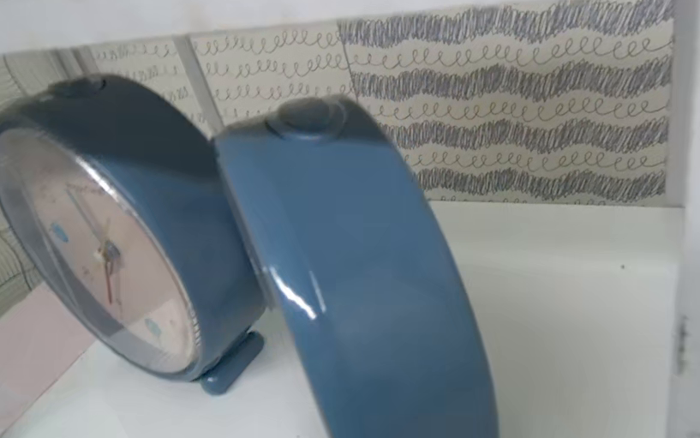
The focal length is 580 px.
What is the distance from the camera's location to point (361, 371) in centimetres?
12.6

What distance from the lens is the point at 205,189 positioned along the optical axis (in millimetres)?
223

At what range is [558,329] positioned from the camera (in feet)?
0.78

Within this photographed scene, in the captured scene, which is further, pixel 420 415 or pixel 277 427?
pixel 277 427

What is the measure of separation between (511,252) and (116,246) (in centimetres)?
17.9

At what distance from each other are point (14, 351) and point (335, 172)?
61.9 cm

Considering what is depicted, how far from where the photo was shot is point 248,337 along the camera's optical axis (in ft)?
0.92

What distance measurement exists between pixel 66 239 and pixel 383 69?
1.371 feet

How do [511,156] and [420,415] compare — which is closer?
[420,415]

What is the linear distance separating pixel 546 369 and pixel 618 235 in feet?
0.30

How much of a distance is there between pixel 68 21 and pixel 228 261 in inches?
5.07

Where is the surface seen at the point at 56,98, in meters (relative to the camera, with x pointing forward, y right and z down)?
(0.228, -0.103, -0.040)

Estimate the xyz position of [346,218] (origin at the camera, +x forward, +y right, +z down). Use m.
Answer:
(0.132, 0.000, 0.000)

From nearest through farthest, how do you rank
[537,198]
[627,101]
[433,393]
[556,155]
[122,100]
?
1. [433,393]
2. [122,100]
3. [627,101]
4. [556,155]
5. [537,198]

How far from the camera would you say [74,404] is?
29.1cm

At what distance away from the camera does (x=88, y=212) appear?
25.0 centimetres

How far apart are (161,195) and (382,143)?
0.328 feet

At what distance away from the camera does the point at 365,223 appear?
132mm

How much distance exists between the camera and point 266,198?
0.13 metres

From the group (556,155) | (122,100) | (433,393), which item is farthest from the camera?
(556,155)

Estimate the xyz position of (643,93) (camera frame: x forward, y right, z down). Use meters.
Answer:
(0.502, 0.273, -0.109)

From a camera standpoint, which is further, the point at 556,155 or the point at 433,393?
the point at 556,155

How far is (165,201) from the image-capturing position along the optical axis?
0.21 meters
